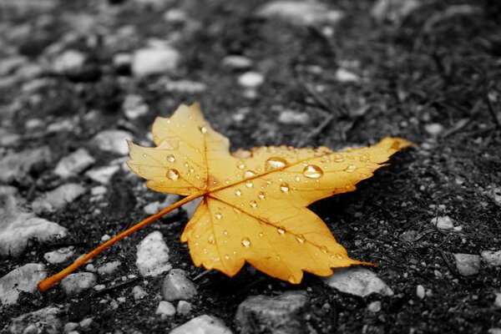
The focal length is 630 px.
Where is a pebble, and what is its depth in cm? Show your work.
Position in the image: (357, 281)
Endpoints: (322, 278), (392, 290)
Size in pixels = sqrt((392 - 322)^2 + (290 - 278)^2) = 71 px
Physical size: about 1.8 cm
Depth = focal length * physical size / size in pixels = 630 * 1.8 / 71 = 16.0 cm
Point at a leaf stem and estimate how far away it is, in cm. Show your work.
Position in the image: (111, 241)
Endpoints: (39, 286), (203, 193)
Size in pixels = sqrt((203 - 39)^2 + (286 - 193)^2) = 189 px
Physical size: about 4.7 cm
Depth = focal length * physical size / size in pixels = 630 * 4.7 / 189 = 15.7 cm
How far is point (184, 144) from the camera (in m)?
0.174
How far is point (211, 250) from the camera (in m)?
0.150
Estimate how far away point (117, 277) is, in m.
0.167
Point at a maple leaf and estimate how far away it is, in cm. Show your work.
Position in the image: (249, 199)
Endpoints: (41, 281), (407, 146)
Size in pixels = sqrt((407 - 41)^2 + (281 - 146)^2) = 390 px
Physical size: about 10.1 cm
Depth = focal length * physical size / size in pixels = 630 * 10.1 / 390 = 16.3 cm
